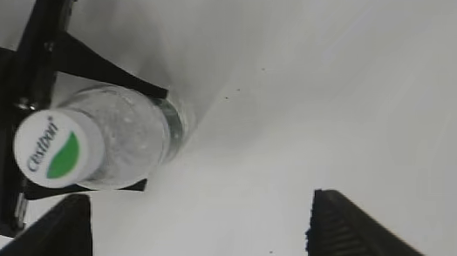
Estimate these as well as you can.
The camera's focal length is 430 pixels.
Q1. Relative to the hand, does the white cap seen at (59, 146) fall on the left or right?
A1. For the white cap seen at (59, 146), it's left.

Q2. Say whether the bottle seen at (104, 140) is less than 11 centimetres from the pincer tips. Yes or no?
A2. yes

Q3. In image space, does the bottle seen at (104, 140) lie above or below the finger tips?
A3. The bottle seen at (104, 140) appears above the finger tips in the photo.

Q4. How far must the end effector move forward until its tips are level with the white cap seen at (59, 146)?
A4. 5.2 centimetres from the fingertips.

